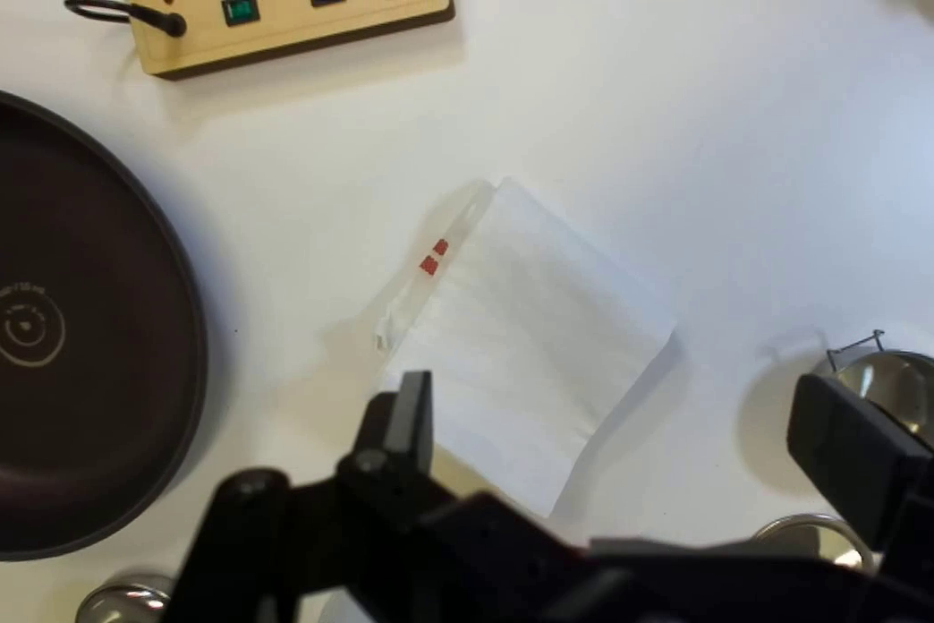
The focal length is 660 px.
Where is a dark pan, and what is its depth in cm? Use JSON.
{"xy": [46, 429], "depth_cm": 48.7}
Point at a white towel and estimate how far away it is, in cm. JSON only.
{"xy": [539, 331], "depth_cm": 43.1}
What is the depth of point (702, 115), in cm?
42.5
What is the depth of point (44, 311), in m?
0.473
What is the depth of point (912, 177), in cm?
42.5
